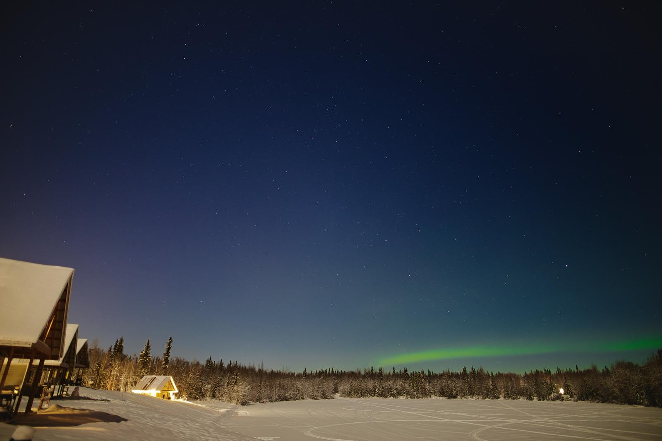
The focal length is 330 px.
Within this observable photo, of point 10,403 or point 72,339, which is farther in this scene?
point 72,339

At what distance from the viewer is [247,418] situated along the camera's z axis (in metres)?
41.1

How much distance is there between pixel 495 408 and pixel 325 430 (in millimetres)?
50906

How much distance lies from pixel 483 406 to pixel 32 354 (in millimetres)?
77909

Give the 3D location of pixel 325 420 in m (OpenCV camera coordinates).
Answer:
(-0.72, 23.92, 39.75)

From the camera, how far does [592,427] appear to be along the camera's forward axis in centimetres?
3381

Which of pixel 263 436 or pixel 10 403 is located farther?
pixel 263 436

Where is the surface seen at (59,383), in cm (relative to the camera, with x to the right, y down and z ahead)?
(-2194, 1317, 2695)

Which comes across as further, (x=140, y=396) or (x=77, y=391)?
(x=140, y=396)

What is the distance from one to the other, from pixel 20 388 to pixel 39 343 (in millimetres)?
5635

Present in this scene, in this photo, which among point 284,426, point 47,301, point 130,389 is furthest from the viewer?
point 130,389

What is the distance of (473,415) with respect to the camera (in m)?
48.2

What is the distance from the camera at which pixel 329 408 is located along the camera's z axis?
63406mm

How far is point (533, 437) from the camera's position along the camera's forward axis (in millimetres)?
27094

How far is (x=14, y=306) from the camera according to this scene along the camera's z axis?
38.9 feet

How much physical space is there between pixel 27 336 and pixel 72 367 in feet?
86.5

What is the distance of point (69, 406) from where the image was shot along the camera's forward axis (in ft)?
63.5

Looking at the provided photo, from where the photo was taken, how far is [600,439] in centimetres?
2625

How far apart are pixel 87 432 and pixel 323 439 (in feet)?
58.6

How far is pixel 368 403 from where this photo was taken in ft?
262

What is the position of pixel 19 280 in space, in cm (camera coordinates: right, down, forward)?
(-1236, 239, 1321)

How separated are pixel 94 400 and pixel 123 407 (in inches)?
179

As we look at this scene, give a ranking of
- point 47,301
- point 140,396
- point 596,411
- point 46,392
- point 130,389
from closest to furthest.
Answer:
point 47,301 → point 46,392 → point 140,396 → point 596,411 → point 130,389
